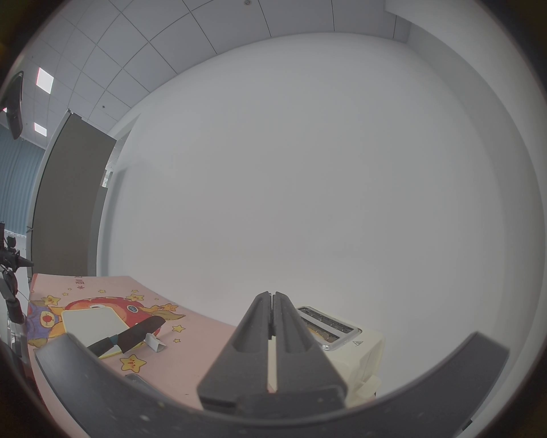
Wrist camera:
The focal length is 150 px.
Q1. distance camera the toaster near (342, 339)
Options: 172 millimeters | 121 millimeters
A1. 172 millimeters

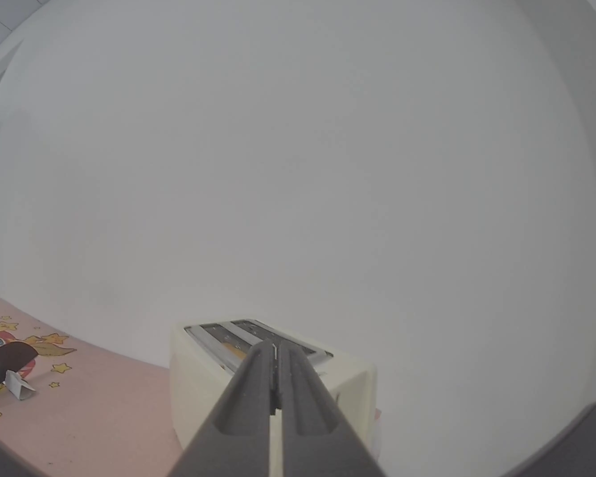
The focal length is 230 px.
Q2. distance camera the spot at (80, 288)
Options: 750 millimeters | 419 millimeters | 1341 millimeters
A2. 419 millimeters

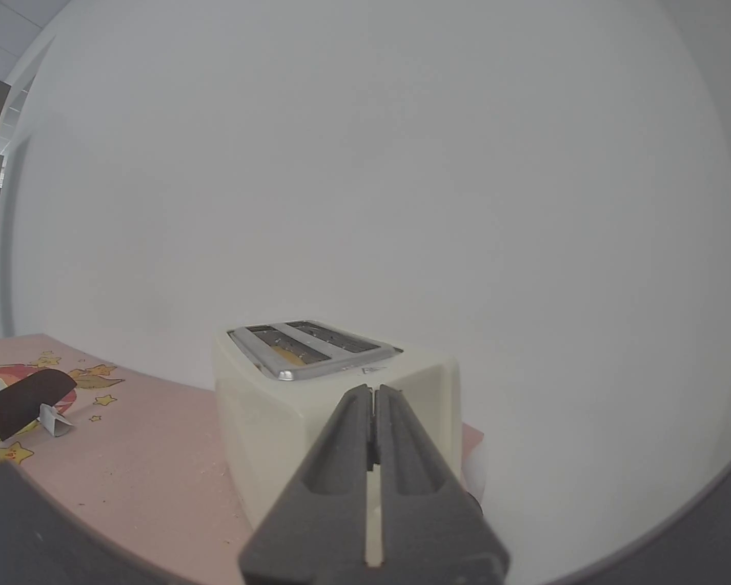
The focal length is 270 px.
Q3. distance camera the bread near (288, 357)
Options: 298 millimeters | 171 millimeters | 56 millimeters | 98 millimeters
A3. 171 millimeters

